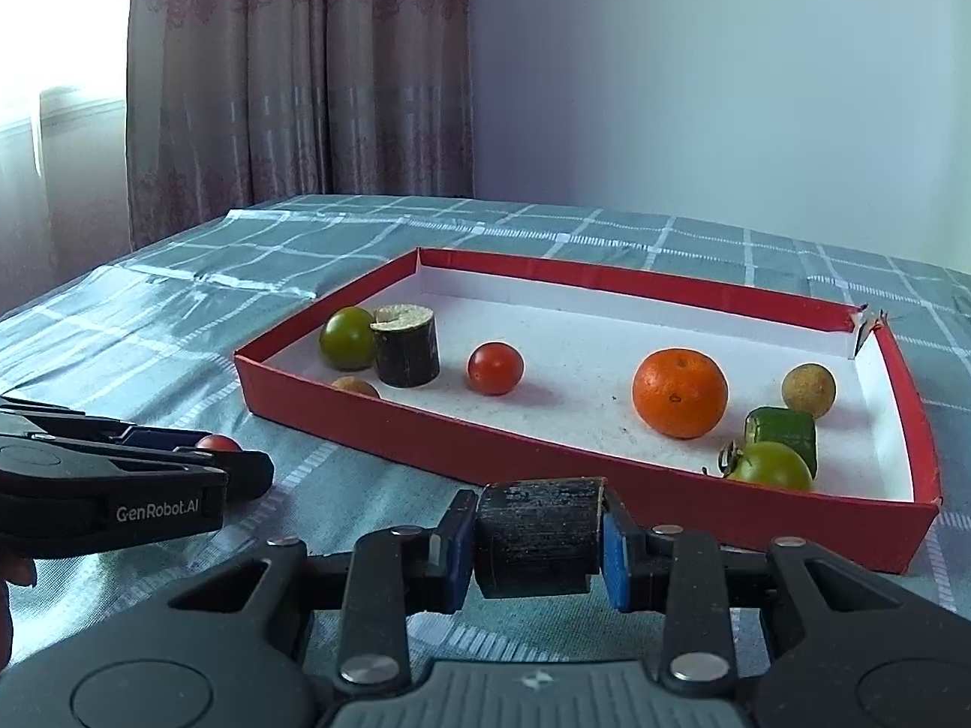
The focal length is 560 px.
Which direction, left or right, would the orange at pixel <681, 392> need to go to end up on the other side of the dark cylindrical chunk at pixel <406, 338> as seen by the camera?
left
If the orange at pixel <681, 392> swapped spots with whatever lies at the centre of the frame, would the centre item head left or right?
right
